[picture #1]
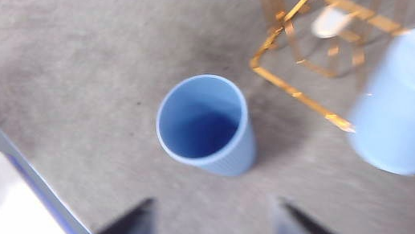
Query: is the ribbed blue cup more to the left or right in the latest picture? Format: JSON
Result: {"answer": "right"}
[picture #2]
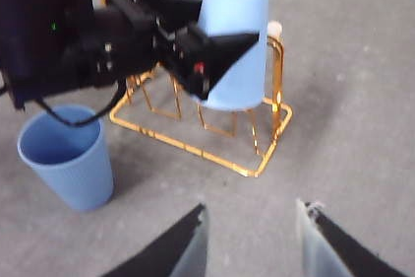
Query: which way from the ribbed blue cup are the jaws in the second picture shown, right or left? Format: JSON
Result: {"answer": "right"}
